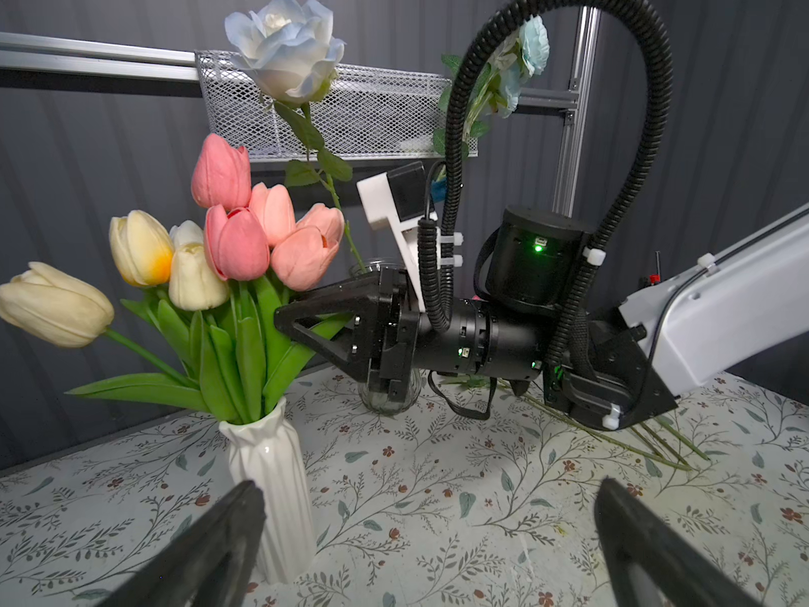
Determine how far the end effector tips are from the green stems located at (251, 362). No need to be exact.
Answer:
That's about 19 cm.
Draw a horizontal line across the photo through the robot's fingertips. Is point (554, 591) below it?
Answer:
Yes.
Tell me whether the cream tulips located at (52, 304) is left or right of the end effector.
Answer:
Left, no doubt.
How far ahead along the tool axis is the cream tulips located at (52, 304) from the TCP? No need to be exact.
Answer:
9 cm forward.
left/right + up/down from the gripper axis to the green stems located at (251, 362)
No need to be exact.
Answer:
You'd move 12 cm left and 6 cm down.
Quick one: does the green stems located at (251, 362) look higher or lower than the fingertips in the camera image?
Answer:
In the camera image, the green stems located at (251, 362) appears higher than the fingertips.
